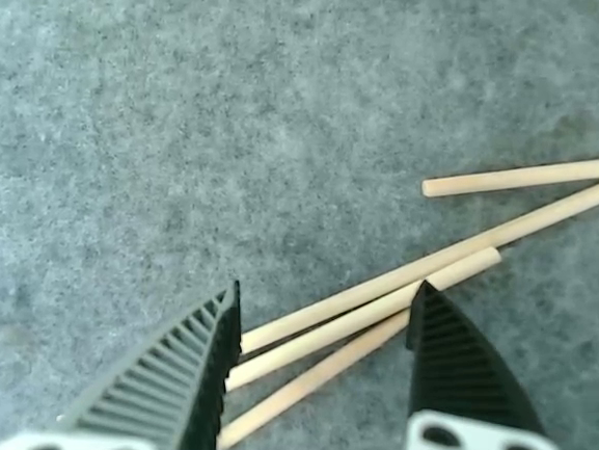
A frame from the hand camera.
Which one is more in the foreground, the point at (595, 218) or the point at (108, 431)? the point at (108, 431)
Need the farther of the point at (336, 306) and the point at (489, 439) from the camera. the point at (336, 306)
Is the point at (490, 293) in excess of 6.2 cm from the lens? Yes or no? yes
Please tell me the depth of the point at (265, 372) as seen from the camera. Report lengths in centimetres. 15 cm
